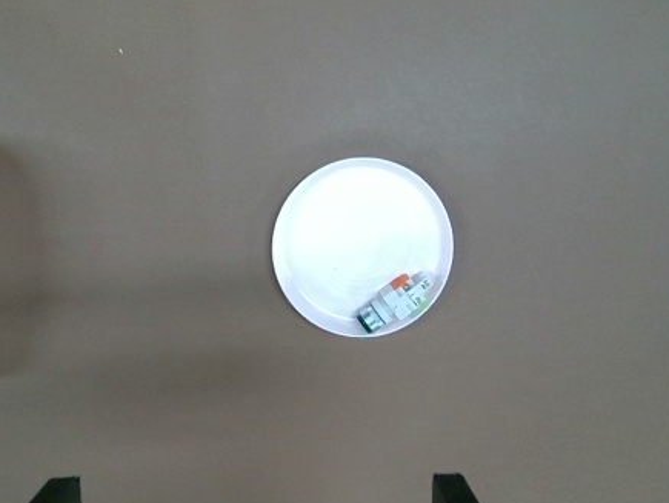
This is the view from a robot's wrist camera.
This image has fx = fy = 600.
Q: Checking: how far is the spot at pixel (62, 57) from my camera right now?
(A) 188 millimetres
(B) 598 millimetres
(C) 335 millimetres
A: B
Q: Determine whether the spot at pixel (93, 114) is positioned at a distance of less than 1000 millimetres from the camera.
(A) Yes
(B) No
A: A
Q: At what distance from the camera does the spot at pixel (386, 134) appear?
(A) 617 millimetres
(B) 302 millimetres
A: A
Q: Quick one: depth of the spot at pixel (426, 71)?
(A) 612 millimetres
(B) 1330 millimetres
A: A
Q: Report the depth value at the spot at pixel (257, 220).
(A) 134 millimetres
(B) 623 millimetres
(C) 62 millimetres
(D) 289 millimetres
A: B
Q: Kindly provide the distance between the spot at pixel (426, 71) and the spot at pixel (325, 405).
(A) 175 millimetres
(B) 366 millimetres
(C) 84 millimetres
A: B
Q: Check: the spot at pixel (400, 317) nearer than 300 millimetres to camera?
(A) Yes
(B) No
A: B
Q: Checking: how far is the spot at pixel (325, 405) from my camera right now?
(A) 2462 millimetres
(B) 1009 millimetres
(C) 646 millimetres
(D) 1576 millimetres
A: C
